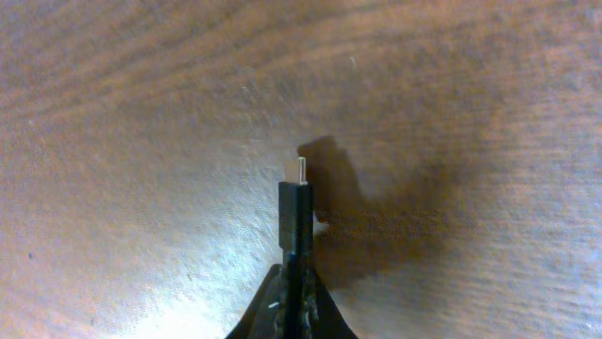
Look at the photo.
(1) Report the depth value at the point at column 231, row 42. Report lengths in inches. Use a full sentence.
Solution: The range from the camera to the point at column 231, row 42 is 3.4 inches.
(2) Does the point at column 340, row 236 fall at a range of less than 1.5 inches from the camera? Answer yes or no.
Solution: No.
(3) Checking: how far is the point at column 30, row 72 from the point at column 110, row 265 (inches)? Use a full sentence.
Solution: The distance of the point at column 30, row 72 from the point at column 110, row 265 is about 4.1 inches.
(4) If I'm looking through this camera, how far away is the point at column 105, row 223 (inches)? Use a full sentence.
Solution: From where the picture was taken, the point at column 105, row 223 is about 6.0 inches away.
